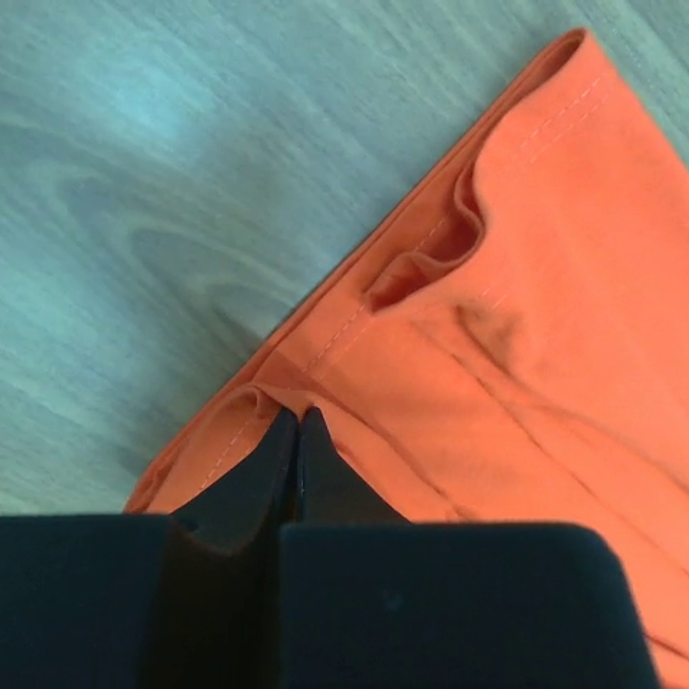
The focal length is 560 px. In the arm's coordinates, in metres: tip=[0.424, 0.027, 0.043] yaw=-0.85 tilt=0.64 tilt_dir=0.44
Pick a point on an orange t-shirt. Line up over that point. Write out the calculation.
Orange t-shirt: pixel (547, 340)
Where the gripper would land: (286, 379)
Offset right in the picture ~ 0.076 m
Offset up in the picture ~ 0.013 m
Picture right, in the arm's axes = (cos(yaw), sin(yaw)) = (cos(-0.85), sin(-0.85)) = (0.660, -0.751)
Picture up, in the arm's axes = (-sin(yaw), cos(yaw)) = (0.751, 0.660)
Move = offset right * picture right + offset up * picture up = 0.076 * (0.660, -0.751) + 0.013 * (0.751, 0.660) = (0.060, -0.048) m
New position = tip + move = (0.424, 0.027) + (0.060, -0.048) = (0.484, -0.021) m
Distance to move = sqrt(0.060**2 + (-0.048)**2) = 0.077 m
Lined up before the move (within 0.02 m)? 0.077 >= 0.02, so no
